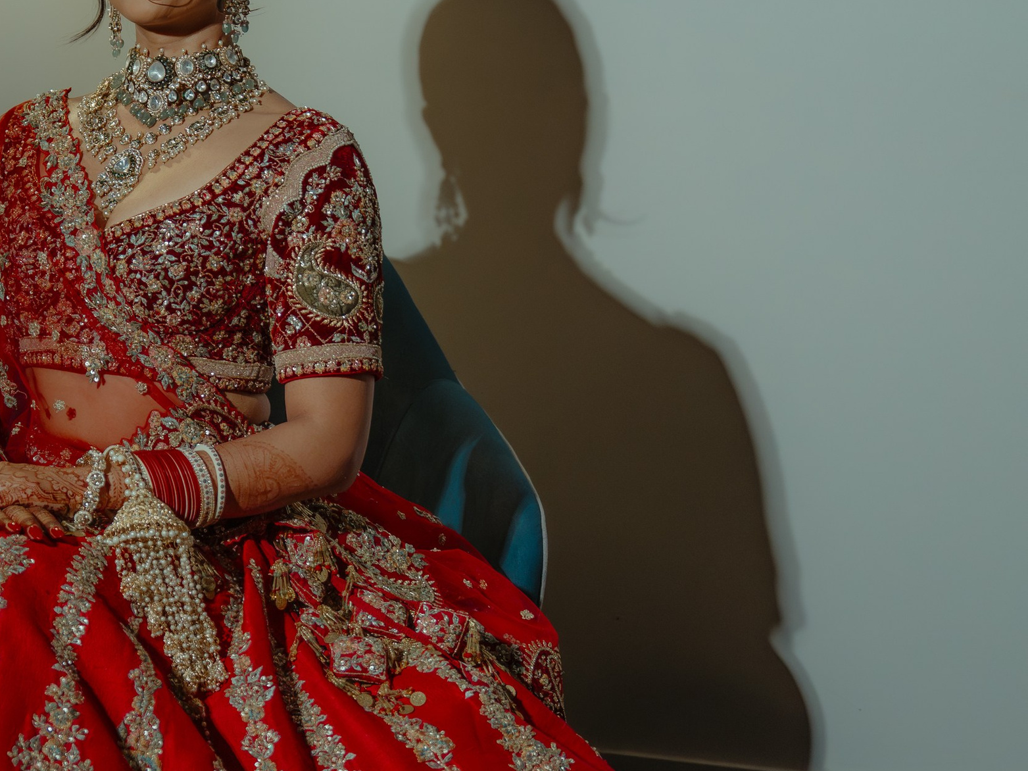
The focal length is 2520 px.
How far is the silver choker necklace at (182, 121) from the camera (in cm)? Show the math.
Edge pixels: (92, 188), (255, 70)
Real span ~ 20.2 cm
Span in pixels = sqrt((255 - 92)**2 + (188 - 70)**2) = 201 px
Distance from the camera = focal length * real span / span in pixels = 2520 * 20.2 / 201 = 253.3 cm
